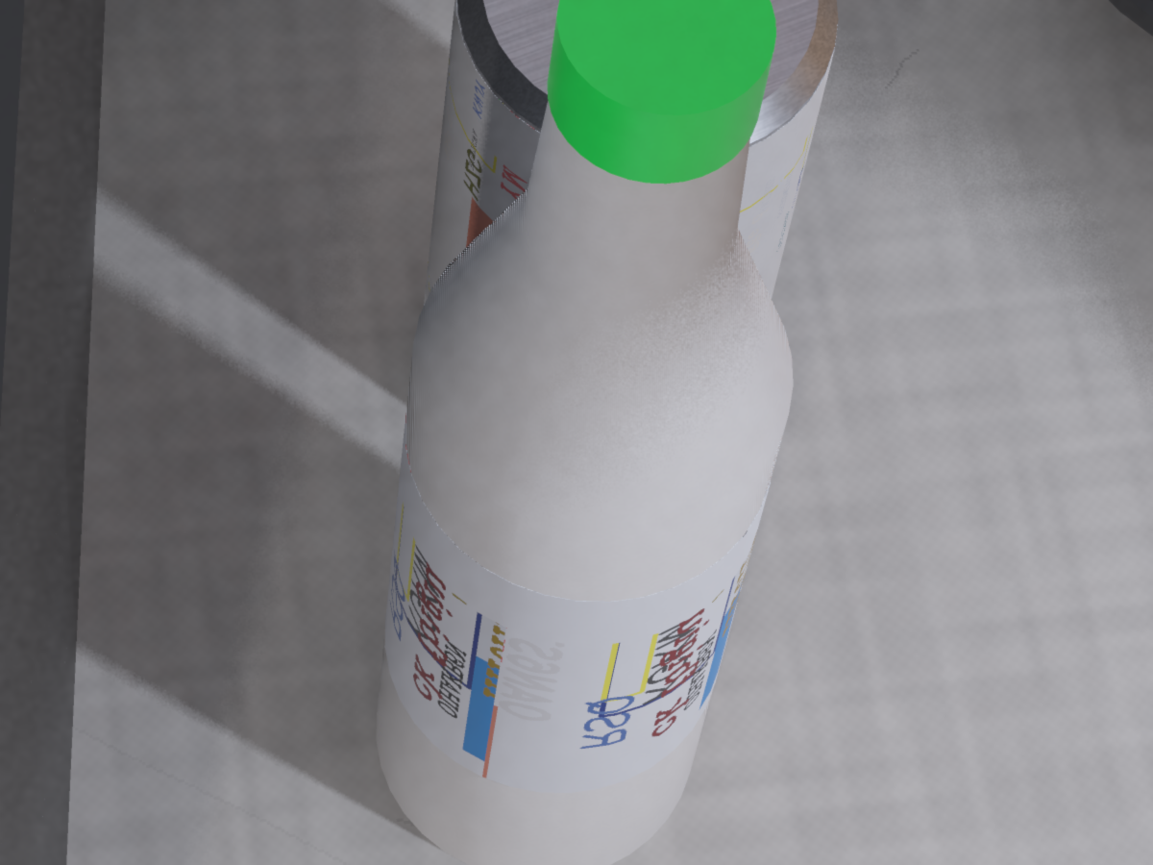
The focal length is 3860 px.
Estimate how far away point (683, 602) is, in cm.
62.2
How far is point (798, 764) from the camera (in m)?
0.728
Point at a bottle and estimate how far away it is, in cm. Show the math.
Pixel: (587, 453)
Endpoints: (406, 411), (778, 448)
Apparent size = √((778 − 406)² + (448 − 411)²) = 374 px
Actual size ≈ 5.9 cm
Distance = focal length × actual size ÷ apparent size = 3860 × 5.9 ÷ 374 = 60.9 cm
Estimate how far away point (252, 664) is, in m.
0.728
